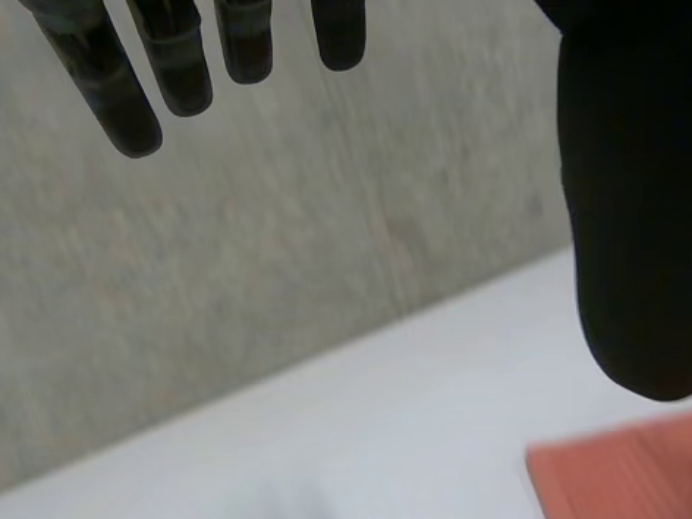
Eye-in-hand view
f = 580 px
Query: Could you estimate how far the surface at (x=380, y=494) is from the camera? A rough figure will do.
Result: Approximately 40 centimeters
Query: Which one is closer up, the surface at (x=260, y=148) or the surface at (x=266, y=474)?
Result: The surface at (x=266, y=474)
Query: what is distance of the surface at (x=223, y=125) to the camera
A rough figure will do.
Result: Approximately 62 centimeters
